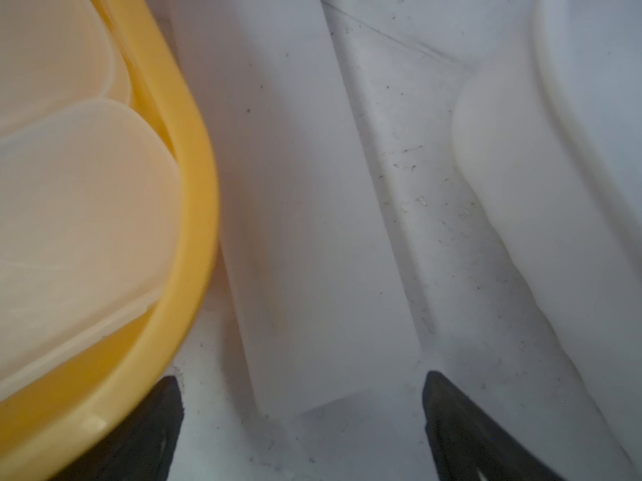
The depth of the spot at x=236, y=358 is 12 cm.
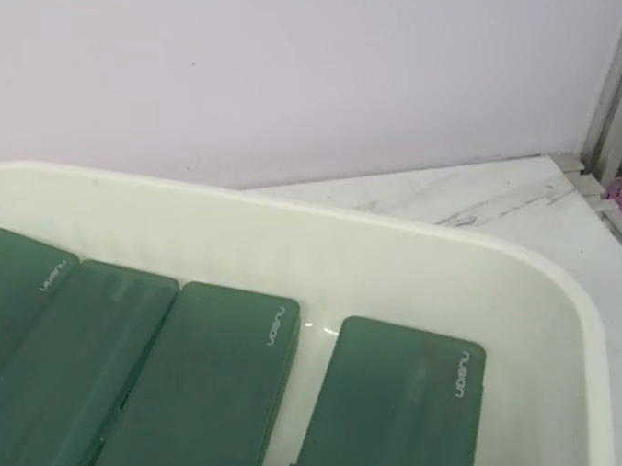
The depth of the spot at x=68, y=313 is 33 cm.
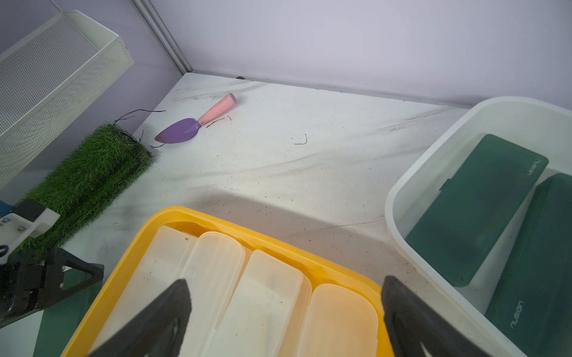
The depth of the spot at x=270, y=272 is 24 cm.
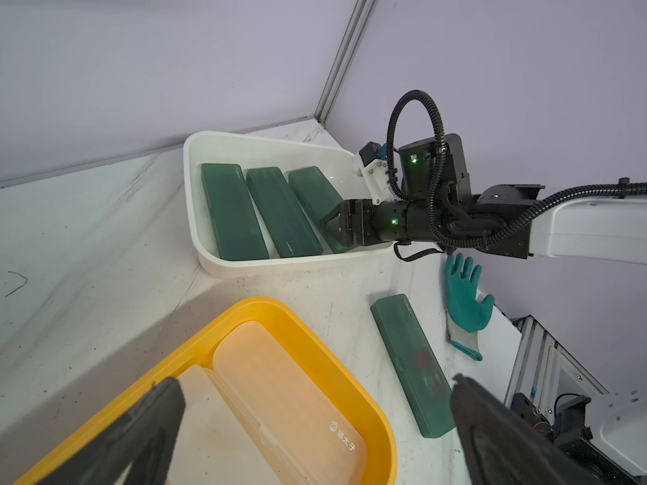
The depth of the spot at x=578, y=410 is 36 cm.
